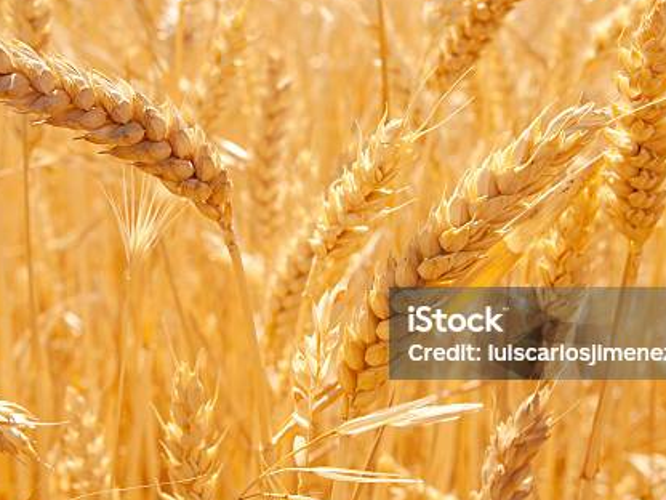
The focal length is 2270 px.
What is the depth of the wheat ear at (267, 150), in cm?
73.5
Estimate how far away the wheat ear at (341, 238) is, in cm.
55.1
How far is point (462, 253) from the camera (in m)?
0.521
